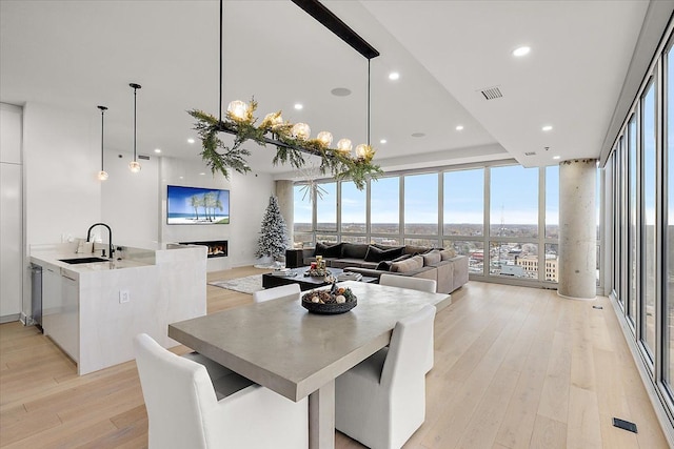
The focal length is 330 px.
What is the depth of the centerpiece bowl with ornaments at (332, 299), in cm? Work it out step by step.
Edges: (301, 299), (357, 299)
Physical size ≈ 36.8 cm
Size in pixels = 357 − 301 = 56 px
Depth = focal length × physical size ÷ size in pixels = 330 × 36.8 ÷ 56 = 216.9 cm
